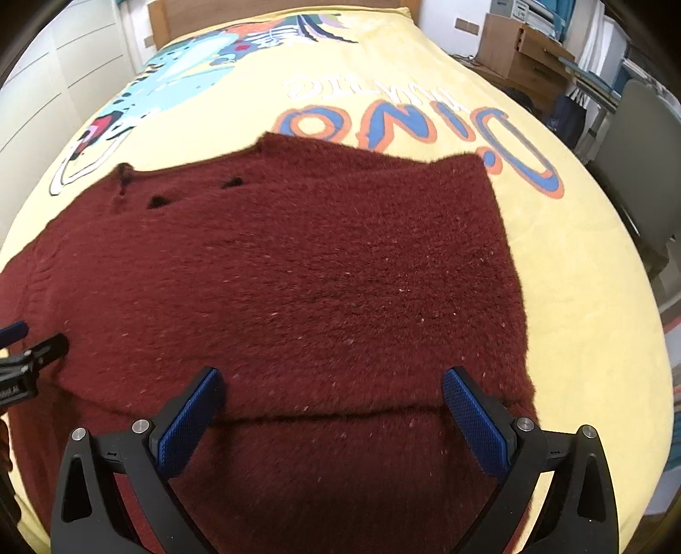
<question>How much farther from the camera is the point at (173, 324) than the point at (230, 491)?</question>
<answer>0.032 m</answer>
<question>Between the point at (486, 401) and the point at (386, 345), what's closest to the camera?
Options: the point at (386, 345) | the point at (486, 401)</question>
<answer>the point at (486, 401)</answer>
<question>How far apart are the point at (284, 487) and the point at (153, 297) in real space, point to point?
Options: 0.242 m | 0.069 m | 0.129 m | 0.455 m</question>
<answer>0.129 m</answer>
<question>The point at (364, 84) is it farther from camera than the point at (284, 487)?
Options: No | Yes</question>
<answer>Yes</answer>
<question>I'd like the distance from the camera to the point at (153, 297).
Options: 0.280 m | 0.132 m</question>
<answer>0.132 m</answer>
<question>How far is the point at (364, 84) from the point at (230, 491)?
Options: 0.473 m | 0.226 m</question>
<answer>0.473 m</answer>
<question>What is the direct line distance between the point at (386, 345) and the point at (173, 324)?
Options: 0.116 m | 0.032 m | 0.049 m | 0.076 m</question>
<answer>0.116 m</answer>
